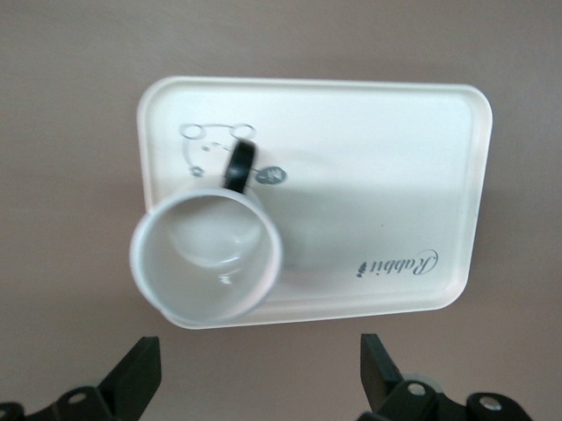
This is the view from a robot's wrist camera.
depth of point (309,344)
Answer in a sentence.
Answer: The estimated depth of point (309,344) from the camera is 0.349 meters.
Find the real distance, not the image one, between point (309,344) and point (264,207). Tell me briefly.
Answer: Between point (309,344) and point (264,207), the distance is 0.153 meters.
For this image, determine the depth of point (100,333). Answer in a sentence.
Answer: Seen from the camera, point (100,333) lies at a depth of 0.311 meters.
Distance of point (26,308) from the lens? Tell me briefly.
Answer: The depth of point (26,308) is 0.295 meters.
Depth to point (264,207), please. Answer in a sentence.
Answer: Relative to the camera, point (264,207) sits at a depth of 0.306 meters.
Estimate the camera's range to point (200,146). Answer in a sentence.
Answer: Seen from the camera, point (200,146) lies at a depth of 0.284 meters.
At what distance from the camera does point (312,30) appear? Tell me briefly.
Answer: The image puts point (312,30) at a depth of 0.276 meters.
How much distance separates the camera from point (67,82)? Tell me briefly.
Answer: The z-distance from the camera to point (67,82) is 0.258 meters.
